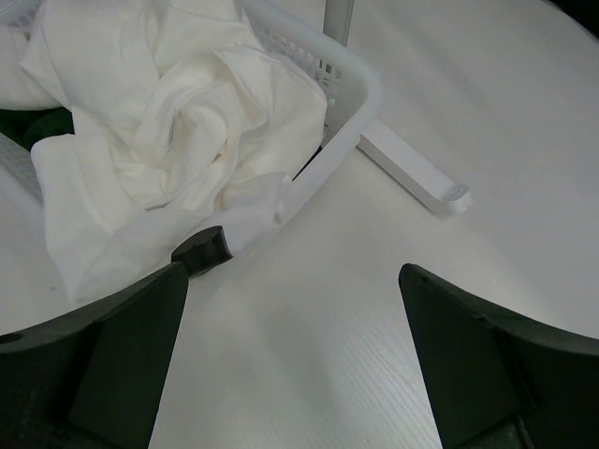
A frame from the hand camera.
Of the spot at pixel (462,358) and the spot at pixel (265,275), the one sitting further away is the spot at pixel (265,275).
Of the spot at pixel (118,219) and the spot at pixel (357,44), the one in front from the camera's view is the spot at pixel (118,219).
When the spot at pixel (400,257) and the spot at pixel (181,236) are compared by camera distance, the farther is the spot at pixel (400,257).
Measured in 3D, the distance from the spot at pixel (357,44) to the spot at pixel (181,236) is 35.1 cm.
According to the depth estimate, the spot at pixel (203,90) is 25.6 cm from the camera.
